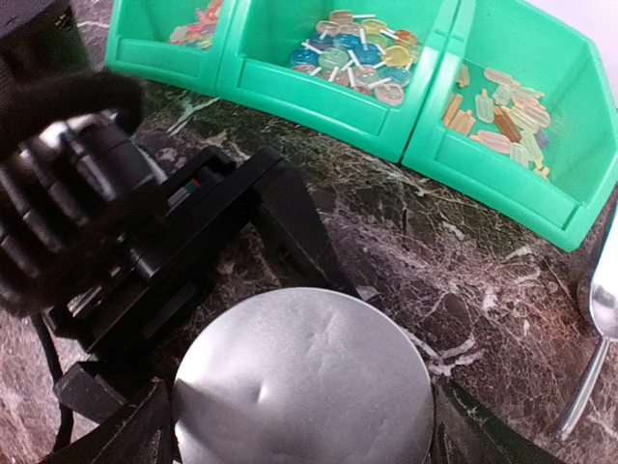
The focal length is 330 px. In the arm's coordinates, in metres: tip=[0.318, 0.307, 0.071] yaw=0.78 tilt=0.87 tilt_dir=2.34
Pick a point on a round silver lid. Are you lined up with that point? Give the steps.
Round silver lid: at (301, 374)
Going straight down, the gripper lands at: (301, 400)
Gap right in the image: about 0.000 m
Gap up in the image: about 0.008 m
Image right, in the arm's axes = (cos(yaw), sin(yaw)) = (cos(0.78), sin(0.78)) = (0.711, 0.703)
Image up, in the arm's axes = (-sin(yaw), cos(yaw)) = (-0.703, 0.711)
Move = gap right * image right + gap up * image up = 0.000 * (0.711, 0.703) + 0.008 * (-0.703, 0.711) = (-0.006, 0.006) m
Goal = tip + move = (0.318, 0.307) + (-0.006, 0.006) = (0.312, 0.313) m
Distance to move = sqrt((-0.006)^2 + 0.006^2) = 0.008 m
Lined up (within 0.02 m)? 0.008 < 0.02, so yes
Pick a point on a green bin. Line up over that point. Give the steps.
Green bin: at (507, 36)
Going straight down, the gripper lands at: (301, 400)
Gap right in the image: about 0.173 m
Gap up in the image: about 0.244 m
Image right, in the arm's axes = (cos(yaw), sin(yaw)) = (cos(0.78), sin(0.78)) = (0.711, 0.703)
Image up, in the arm's axes = (-sin(yaw), cos(yaw)) = (-0.703, 0.711)
Move = gap right * image right + gap up * image up = 0.173 * (0.711, 0.703) + 0.244 * (-0.703, 0.711) = (-0.049, 0.295) m
Goal = tip + move = (0.318, 0.307) + (-0.049, 0.295) = (0.269, 0.602) m
Distance to move = sqrt((-0.049)^2 + 0.295^2) = 0.299 m
Lined up before moving (within 0.02 m)? 0.299 >= 0.02, so no
